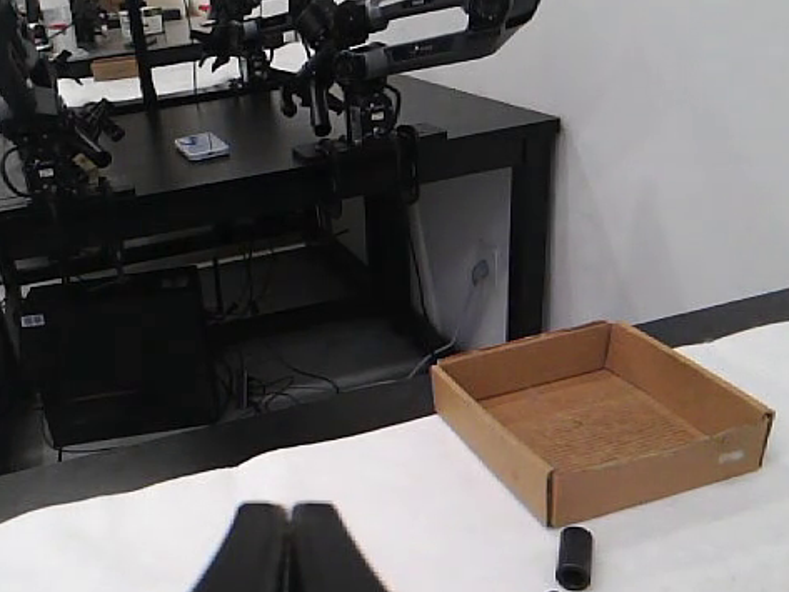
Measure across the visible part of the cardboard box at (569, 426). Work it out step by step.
Real size ≈ 16.6 cm
Opposite edges: (473, 450), (733, 387)
Apparent size = sqrt((733 - 473)^2 + (450 - 387)^2) = 268 px
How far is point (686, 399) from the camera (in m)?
0.563
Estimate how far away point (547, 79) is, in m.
1.467
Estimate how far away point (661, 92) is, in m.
1.205
